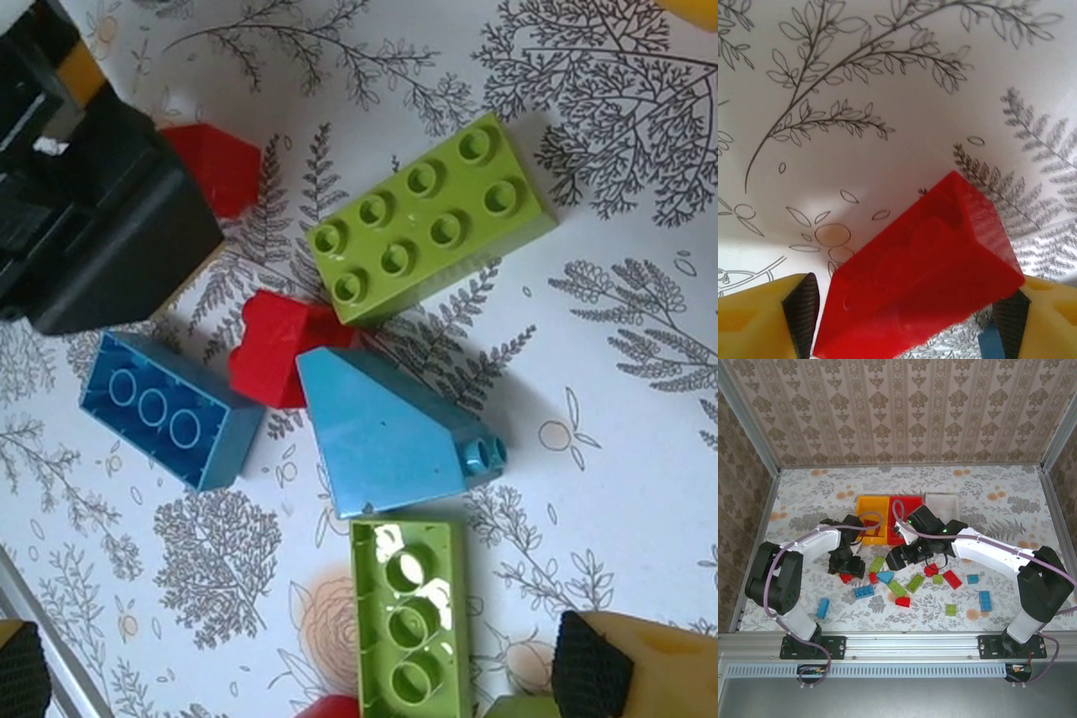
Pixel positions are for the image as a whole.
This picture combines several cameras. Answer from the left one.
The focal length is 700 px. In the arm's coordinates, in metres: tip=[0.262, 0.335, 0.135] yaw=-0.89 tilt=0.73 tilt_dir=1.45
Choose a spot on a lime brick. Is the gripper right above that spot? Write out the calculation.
Lime brick: pixel (407, 649)
Spot straight below the gripper: (525, 525)
Gap right in the image ≈ -0.031 m
Gap up in the image ≈ -0.035 m
Image right, in the arm's axes = (cos(yaw), sin(yaw)) = (cos(-0.89), sin(-0.89)) = (0.629, -0.777)
Image up, in the arm's axes = (-sin(yaw), cos(yaw)) = (0.777, 0.629)
Move = gap right × image right + gap up × image up = -0.031 × (0.629, -0.777) + (-0.035) × (0.777, 0.629) = (-0.047, 0.002) m
Target = tip + move = (0.262, 0.335) + (-0.047, 0.002) = (0.215, 0.337) m
Distance to move = √((-0.047)² + 0.002²) = 0.047 m
Lined up (within 0.02 m)? 0.047 ≥ 0.02, so no
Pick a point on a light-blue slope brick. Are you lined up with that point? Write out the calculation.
Light-blue slope brick: pixel (389, 428)
Spot straight below the gripper: (525, 525)
Gap right in the image ≈ -0.026 m
Gap up in the image ≈ 0.029 m
Image right, in the arm's axes = (cos(yaw), sin(yaw)) = (cos(-0.89), sin(-0.89)) = (0.629, -0.777)
Image up, in the arm's axes = (-sin(yaw), cos(yaw)) = (0.777, 0.629)
Move = gap right × image right + gap up × image up = -0.026 × (0.629, -0.777) + 0.029 × (0.777, 0.629) = (0.006, 0.038) m
Target = tip + move = (0.262, 0.335) + (0.006, 0.038) = (0.268, 0.373) m
Distance to move = √(0.006² + 0.038²) = 0.038 m
Lined up (within 0.02 m)? 0.038 ≥ 0.02, so no
